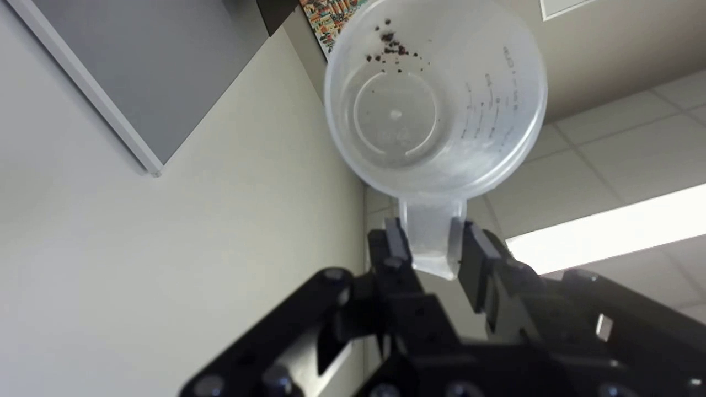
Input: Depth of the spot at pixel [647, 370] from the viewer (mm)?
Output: I'd estimate 102 millimeters.
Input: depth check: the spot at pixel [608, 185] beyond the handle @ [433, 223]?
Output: yes
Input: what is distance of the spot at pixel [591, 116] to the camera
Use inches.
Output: The spot at pixel [591, 116] sits about 132.2 inches away.
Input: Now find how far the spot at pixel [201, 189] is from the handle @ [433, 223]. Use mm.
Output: Best guess: 1054 millimeters.
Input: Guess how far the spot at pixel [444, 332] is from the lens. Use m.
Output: Looks like 0.091 meters.
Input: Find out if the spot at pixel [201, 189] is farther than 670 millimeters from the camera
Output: yes
